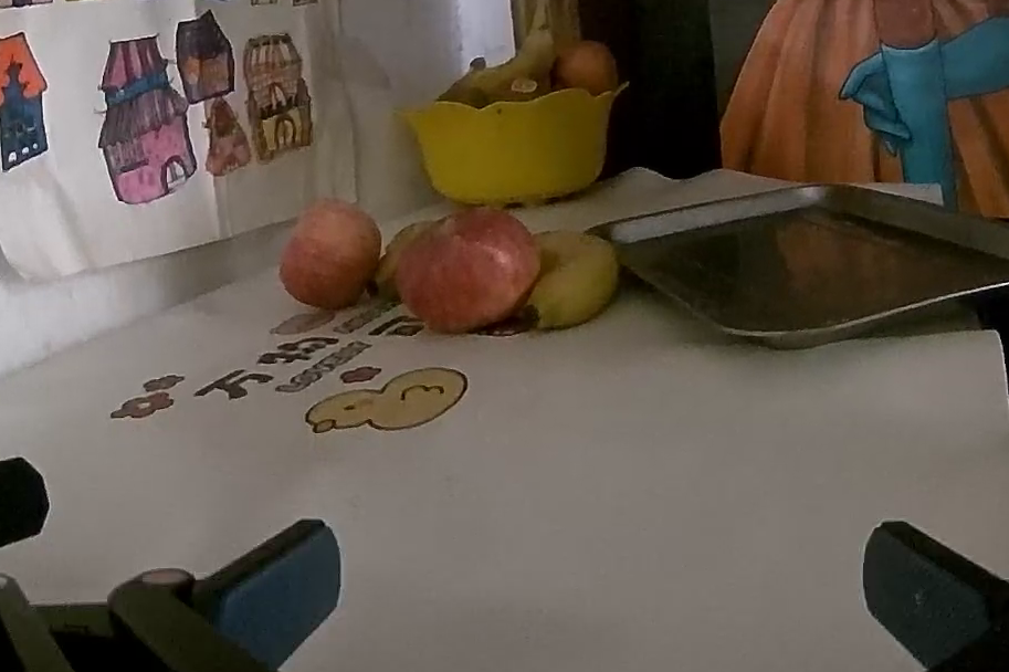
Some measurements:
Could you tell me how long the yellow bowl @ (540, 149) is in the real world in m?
I'd guess 0.170 m.
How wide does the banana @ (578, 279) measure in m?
I'd say 0.042 m.
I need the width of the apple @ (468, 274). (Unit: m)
Maybe 0.074 m.
